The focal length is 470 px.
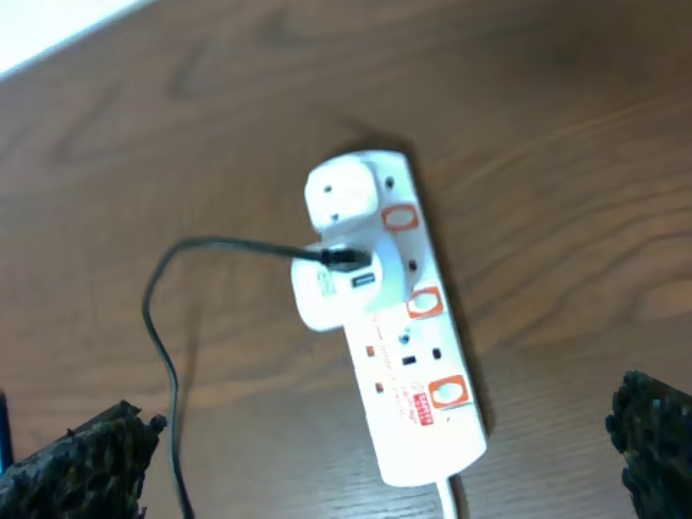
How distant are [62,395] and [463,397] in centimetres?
33.9

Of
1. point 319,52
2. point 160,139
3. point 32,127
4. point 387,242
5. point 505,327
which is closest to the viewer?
point 387,242

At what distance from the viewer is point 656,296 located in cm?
26.2

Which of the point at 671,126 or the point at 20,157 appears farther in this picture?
the point at 20,157

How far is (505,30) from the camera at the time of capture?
0.302m

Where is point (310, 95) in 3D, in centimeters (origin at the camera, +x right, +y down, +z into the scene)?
(-2.6, -12.1, 34.7)

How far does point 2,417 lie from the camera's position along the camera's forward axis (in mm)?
422

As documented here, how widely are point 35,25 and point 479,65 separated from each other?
0.385 meters

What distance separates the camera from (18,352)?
426 millimetres

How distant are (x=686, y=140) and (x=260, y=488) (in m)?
0.355

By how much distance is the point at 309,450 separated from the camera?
0.324 m

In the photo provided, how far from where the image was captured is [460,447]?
0.269 meters

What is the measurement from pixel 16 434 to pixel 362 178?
384mm

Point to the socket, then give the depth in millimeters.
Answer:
(394, 346), 284 millimeters

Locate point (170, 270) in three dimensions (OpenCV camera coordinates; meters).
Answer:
(-0.139, 0.009, 0.377)

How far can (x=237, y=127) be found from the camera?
367mm

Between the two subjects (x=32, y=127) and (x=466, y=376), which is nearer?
(x=466, y=376)

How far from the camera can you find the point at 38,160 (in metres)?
0.438
